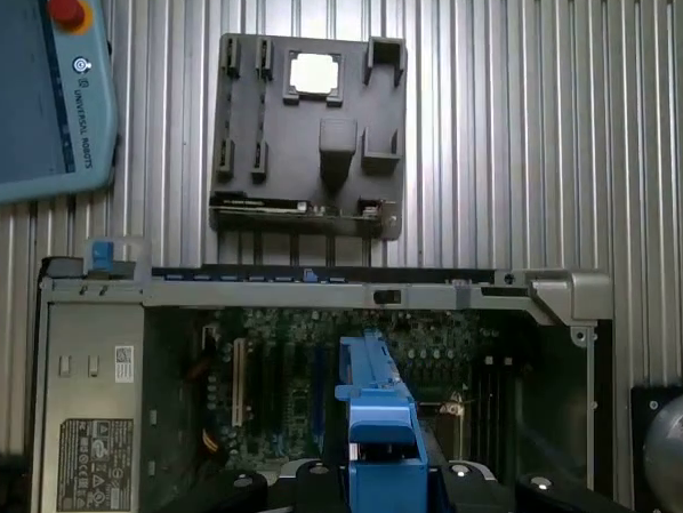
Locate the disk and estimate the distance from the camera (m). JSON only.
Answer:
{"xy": [379, 414], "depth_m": 0.118}

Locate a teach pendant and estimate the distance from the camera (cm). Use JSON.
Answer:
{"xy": [37, 95], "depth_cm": 45.4}

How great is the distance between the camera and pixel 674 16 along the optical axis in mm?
527

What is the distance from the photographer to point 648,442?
1.606 ft

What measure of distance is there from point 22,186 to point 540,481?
522 mm

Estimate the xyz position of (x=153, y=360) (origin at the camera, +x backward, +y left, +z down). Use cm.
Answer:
(-33.8, 14.2, 7.9)

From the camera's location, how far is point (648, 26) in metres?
0.524

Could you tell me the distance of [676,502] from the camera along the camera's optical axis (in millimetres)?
470

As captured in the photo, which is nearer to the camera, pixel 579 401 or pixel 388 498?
pixel 388 498

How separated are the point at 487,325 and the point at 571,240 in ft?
0.461

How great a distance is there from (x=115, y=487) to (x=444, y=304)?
0.875 ft

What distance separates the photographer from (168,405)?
37.0cm

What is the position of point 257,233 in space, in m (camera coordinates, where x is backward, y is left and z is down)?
(-0.485, 0.090, -0.025)

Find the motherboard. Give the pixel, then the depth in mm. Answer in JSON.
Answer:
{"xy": [264, 382], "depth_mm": 462}

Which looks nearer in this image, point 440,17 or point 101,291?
point 101,291

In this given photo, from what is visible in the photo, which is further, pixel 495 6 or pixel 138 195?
pixel 495 6

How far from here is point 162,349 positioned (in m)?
0.356

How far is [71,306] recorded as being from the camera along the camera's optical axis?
1.033 feet

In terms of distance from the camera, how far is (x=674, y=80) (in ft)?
1.711

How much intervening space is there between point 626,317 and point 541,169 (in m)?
0.192
